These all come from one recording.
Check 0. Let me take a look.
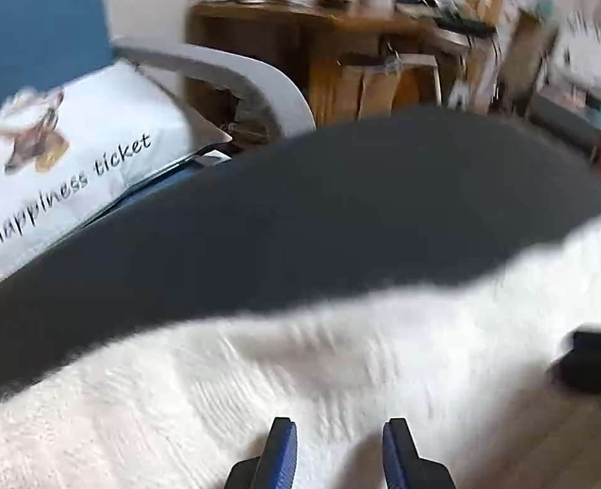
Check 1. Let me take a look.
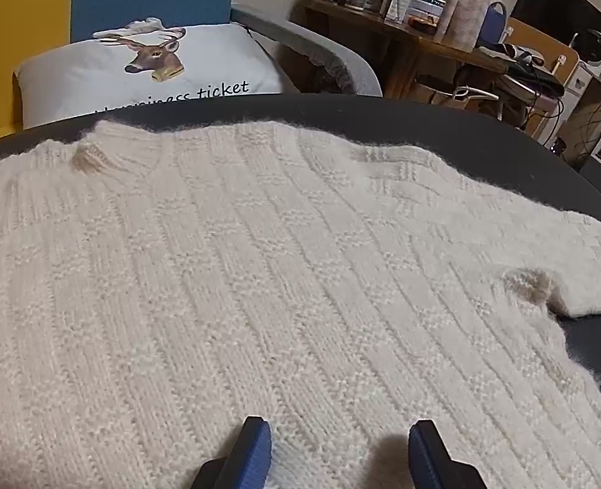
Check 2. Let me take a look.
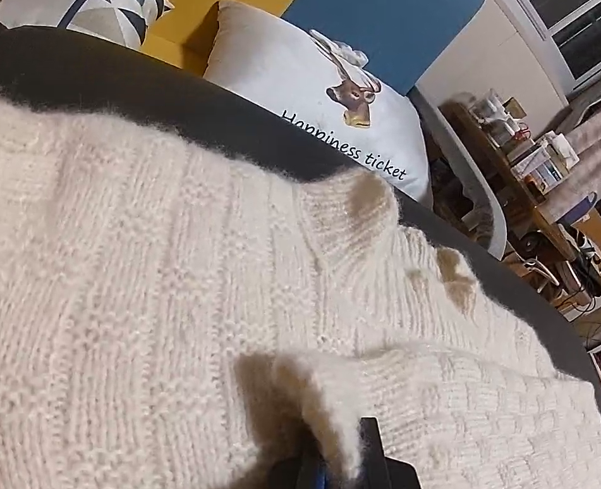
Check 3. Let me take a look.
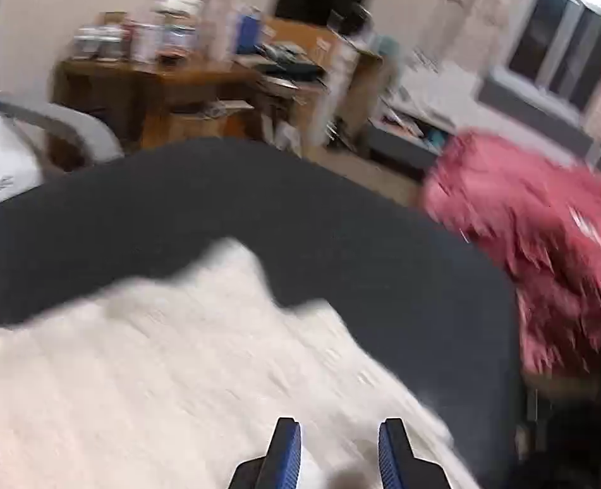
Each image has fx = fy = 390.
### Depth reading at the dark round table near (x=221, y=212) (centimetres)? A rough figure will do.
Roughly 44 centimetres.

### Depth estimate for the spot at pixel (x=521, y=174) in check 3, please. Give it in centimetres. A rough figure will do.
Roughly 115 centimetres.

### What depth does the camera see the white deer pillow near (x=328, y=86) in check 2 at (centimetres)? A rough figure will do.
Roughly 62 centimetres.

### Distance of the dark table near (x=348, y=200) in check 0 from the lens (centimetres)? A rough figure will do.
Roughly 23 centimetres.

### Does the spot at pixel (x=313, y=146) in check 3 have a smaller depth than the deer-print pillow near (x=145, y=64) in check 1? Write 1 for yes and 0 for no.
0

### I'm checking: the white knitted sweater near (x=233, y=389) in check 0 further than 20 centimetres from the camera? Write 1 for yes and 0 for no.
0

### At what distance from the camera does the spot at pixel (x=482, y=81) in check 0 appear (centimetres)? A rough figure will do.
Roughly 170 centimetres.

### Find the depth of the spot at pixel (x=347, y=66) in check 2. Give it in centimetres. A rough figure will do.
Roughly 68 centimetres.

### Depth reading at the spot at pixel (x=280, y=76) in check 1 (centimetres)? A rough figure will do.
Roughly 72 centimetres.

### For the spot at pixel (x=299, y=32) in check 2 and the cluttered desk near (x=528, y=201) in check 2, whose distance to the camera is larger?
The cluttered desk near (x=528, y=201) in check 2.

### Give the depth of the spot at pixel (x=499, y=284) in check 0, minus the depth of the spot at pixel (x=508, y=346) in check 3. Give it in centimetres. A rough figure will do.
-18 centimetres.

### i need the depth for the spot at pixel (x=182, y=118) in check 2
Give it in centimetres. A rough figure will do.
Roughly 19 centimetres.

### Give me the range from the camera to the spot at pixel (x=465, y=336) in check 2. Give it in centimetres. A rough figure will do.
Roughly 21 centimetres.

